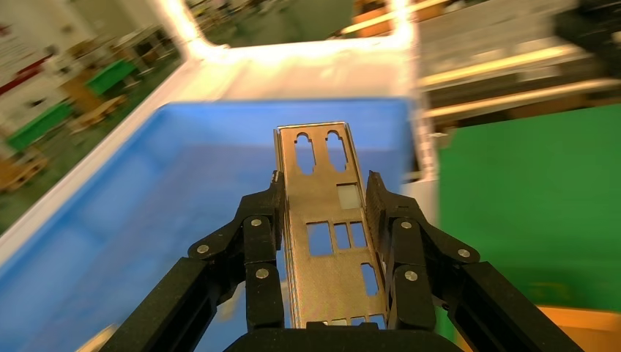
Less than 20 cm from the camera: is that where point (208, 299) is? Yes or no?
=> Yes
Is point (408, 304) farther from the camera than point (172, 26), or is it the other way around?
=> point (172, 26)
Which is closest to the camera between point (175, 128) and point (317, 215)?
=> point (317, 215)
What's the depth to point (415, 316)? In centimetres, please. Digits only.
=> 8.2
